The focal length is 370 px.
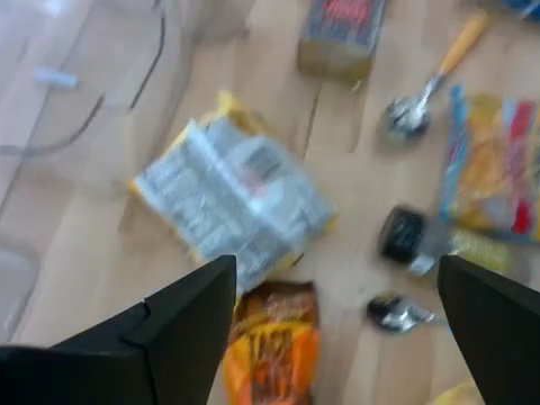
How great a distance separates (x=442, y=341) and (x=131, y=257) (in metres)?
0.250

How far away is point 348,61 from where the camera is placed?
30.7 centimetres

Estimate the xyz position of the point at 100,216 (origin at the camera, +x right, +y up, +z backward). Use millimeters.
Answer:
(-134, -11, -304)

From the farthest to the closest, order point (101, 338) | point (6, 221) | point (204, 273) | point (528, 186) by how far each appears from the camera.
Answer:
1. point (6, 221)
2. point (528, 186)
3. point (204, 273)
4. point (101, 338)

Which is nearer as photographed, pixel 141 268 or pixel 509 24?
pixel 141 268

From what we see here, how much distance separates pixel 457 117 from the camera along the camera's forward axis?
0.295 metres

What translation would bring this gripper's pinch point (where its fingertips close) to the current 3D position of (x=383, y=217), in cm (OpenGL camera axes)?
(7.4, 0.7, -19.1)

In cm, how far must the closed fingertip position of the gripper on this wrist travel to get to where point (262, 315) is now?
17.6

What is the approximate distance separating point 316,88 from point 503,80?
7.37 inches

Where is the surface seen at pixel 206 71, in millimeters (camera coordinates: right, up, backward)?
(-57, 121, -344)

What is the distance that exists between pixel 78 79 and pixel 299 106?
0.199 meters

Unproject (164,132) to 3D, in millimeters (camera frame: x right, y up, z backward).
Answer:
(-90, 61, -325)

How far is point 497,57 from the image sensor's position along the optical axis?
345mm

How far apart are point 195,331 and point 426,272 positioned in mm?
221

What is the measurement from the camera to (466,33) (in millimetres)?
349

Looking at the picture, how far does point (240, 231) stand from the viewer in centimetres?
25.3

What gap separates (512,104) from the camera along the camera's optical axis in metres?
0.287

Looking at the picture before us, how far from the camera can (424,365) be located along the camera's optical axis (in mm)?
262

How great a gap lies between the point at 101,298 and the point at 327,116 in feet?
0.777

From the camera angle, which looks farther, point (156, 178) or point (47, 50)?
point (47, 50)

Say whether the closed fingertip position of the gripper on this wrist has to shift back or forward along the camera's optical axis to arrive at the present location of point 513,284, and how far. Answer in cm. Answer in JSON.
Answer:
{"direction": "back", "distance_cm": 2.9}

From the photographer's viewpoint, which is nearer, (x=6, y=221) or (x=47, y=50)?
(x=6, y=221)

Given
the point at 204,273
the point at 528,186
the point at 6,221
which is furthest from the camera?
the point at 6,221

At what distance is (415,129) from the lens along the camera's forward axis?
30.2 cm

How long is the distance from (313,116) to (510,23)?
9.53 inches

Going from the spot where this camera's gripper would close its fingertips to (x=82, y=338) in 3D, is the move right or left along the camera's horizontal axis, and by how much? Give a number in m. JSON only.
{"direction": "left", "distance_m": 0.052}

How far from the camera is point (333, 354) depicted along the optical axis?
26.7 cm
